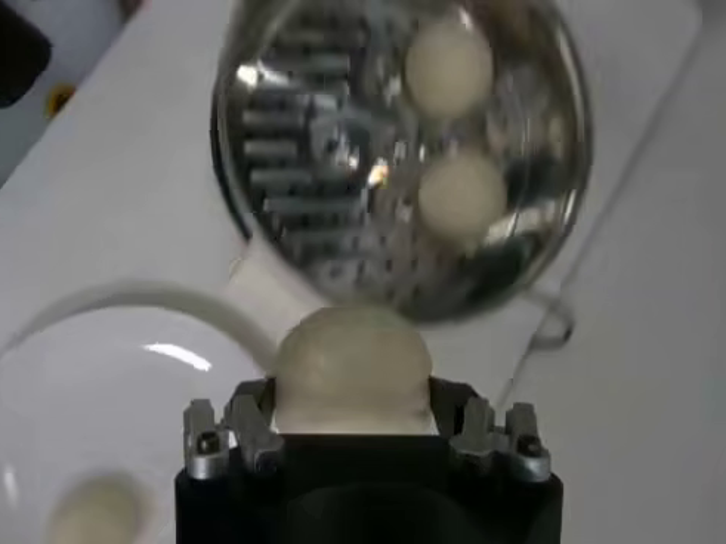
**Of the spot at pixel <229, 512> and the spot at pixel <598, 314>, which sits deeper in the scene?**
the spot at pixel <598, 314>

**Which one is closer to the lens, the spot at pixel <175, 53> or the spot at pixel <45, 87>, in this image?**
the spot at pixel <175, 53>

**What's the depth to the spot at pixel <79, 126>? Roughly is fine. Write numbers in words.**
forty-six centimetres

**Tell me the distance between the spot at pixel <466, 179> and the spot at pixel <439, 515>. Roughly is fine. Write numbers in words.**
thirty-two centimetres

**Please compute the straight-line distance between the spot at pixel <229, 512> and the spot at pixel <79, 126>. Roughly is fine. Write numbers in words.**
forty-six centimetres

